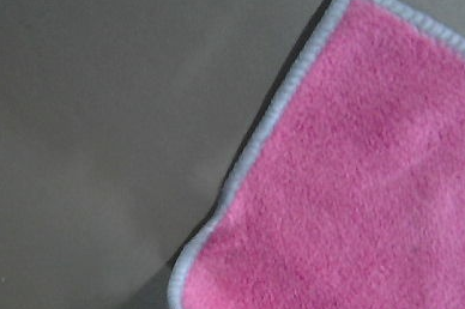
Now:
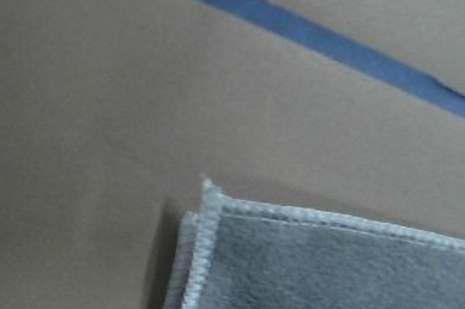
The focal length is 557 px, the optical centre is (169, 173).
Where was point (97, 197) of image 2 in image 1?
out of view
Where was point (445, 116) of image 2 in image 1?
out of view
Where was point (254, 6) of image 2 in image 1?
out of view
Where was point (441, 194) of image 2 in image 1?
out of view
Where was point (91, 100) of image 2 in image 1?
out of view
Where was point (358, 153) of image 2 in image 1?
out of view
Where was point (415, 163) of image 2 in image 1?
out of view
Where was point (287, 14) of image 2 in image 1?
out of view
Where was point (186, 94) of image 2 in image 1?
out of view
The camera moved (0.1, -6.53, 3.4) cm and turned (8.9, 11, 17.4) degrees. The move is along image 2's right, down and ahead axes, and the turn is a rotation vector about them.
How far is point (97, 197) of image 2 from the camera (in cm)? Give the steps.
Match in image 1: out of view, so can't triangulate
Depth by eye ~ 18.6 cm
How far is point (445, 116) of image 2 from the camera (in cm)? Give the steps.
Match in image 1: out of view, so can't triangulate
Depth by eye ~ 21.6 cm
